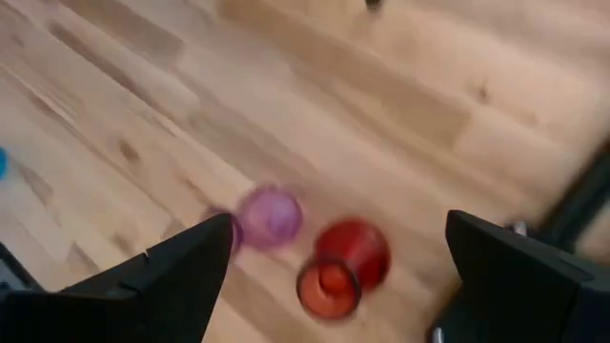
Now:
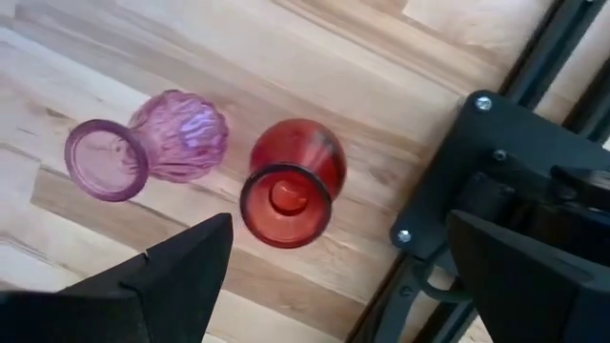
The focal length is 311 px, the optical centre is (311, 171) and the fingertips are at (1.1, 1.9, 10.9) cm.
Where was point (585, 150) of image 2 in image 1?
out of view
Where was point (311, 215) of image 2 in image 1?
[345, 301]
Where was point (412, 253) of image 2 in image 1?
out of view
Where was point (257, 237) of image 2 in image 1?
[304, 307]
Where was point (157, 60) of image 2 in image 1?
[264, 157]
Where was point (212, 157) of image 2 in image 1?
[286, 237]
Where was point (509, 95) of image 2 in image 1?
[549, 232]
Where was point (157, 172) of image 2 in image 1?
[249, 243]
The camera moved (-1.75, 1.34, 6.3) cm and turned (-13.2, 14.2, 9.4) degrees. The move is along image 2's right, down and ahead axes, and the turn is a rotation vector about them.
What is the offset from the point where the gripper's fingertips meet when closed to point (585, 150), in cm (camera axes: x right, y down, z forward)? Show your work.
Same point in image 1: out of view, so can't triangulate
Depth: about 20.8 cm
Right of the camera: about 18.6 cm
Down from the camera: about -1.5 cm
Offset = (right, down, depth) - fingertips = (18.6, -1.5, 20.8) - (1.1, 1.9, 10.9) = (17.5, -3.4, 9.9) cm
Between the fingers? no
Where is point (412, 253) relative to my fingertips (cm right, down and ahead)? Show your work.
Same point in image 1: out of view, so can't triangulate
Depth: about 23.2 cm
Right of the camera = (x - centre x) * depth / focal length = (412 - 311) * 23.2 / 311 = 7.5 cm
Down from the camera = (y - centre y) * depth / focal length = (253 - 171) * 23.2 / 311 = 6.1 cm
Offset = (right, down, depth) - fingertips = (7.5, 6.1, 23.2) - (1.1, 1.9, 10.9) = (6.4, 4.2, 12.3) cm
Between the fingers? no
